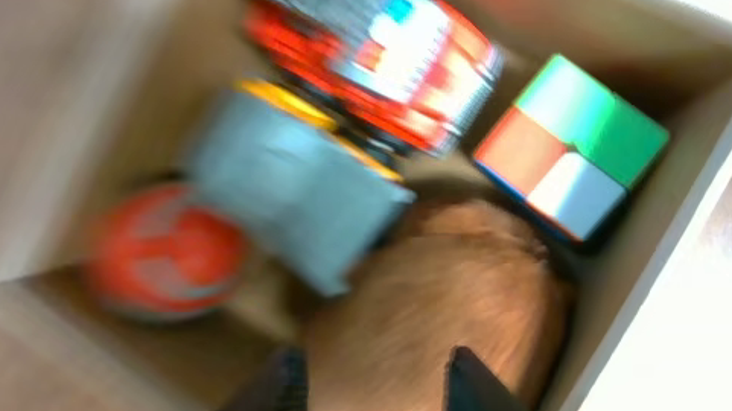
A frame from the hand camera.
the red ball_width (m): 0.053
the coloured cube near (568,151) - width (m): 0.052
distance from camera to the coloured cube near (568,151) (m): 0.184
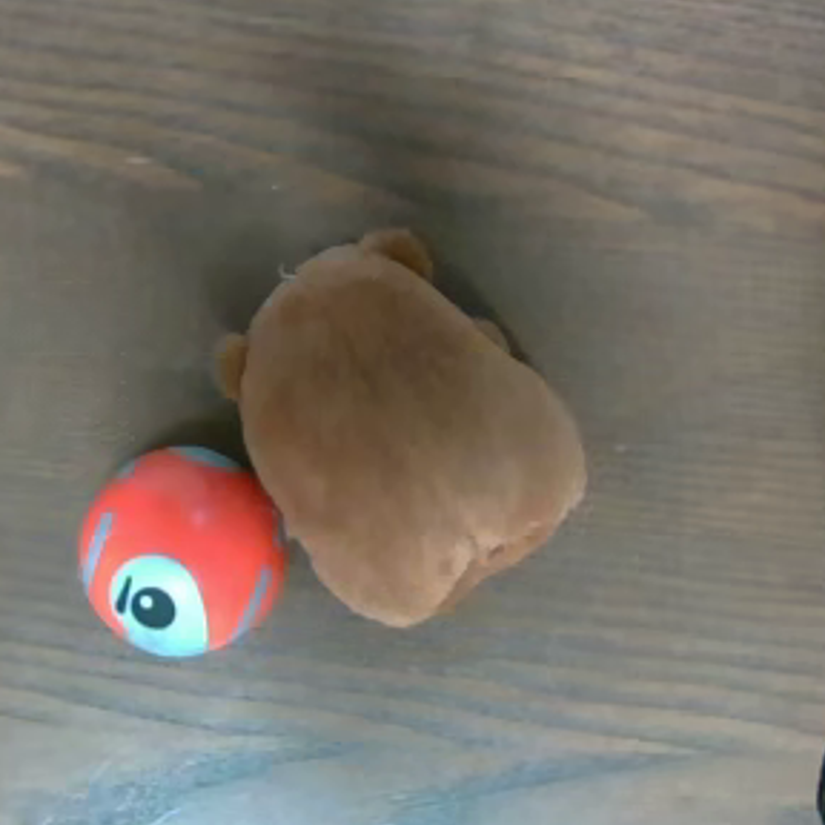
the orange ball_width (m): 0.055
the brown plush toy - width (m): 0.072
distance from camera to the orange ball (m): 0.245
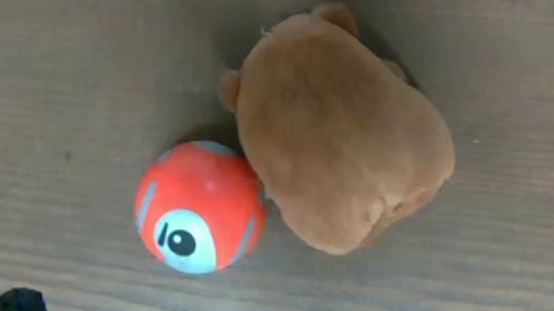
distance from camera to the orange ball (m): 0.246
